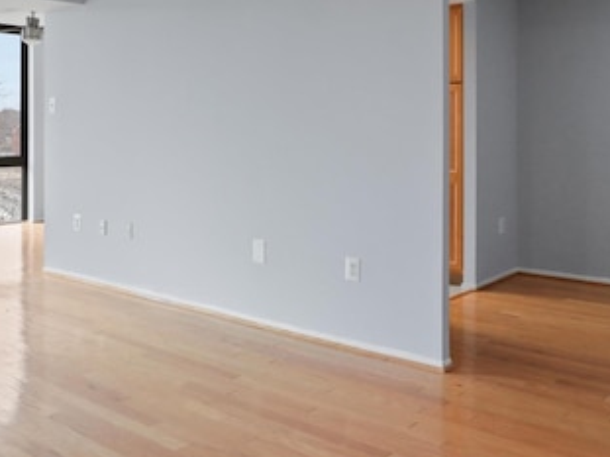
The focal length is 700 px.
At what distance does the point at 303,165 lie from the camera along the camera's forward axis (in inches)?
159

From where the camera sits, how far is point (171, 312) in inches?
179

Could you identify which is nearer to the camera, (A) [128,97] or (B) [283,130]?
(B) [283,130]

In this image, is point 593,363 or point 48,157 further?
point 48,157

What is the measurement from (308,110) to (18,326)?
216cm

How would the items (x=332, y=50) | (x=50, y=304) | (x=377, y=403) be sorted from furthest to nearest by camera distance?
(x=50, y=304)
(x=332, y=50)
(x=377, y=403)

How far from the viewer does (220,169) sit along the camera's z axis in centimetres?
442

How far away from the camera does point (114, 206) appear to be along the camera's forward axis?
16.7 feet

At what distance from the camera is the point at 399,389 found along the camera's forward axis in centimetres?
339

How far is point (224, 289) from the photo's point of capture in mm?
4504

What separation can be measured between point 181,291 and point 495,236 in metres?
2.55

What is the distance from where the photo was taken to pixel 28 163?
28.3ft

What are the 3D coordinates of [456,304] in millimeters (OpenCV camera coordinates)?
(1018, 502, 4993)

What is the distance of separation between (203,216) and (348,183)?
3.77 feet

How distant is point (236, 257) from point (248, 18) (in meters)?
1.50

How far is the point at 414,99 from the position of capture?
3577 mm

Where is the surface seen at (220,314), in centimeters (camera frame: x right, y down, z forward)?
(-55, 54, 450)

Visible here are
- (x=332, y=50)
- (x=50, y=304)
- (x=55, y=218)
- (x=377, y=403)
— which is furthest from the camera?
(x=55, y=218)

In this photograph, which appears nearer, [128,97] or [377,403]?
[377,403]

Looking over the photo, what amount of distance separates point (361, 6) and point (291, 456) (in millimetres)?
2294

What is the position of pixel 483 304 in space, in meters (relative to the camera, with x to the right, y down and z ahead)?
(1.20, 0.50, 5.00)

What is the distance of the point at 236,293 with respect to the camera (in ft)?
14.6

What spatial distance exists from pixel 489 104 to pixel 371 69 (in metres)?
2.06
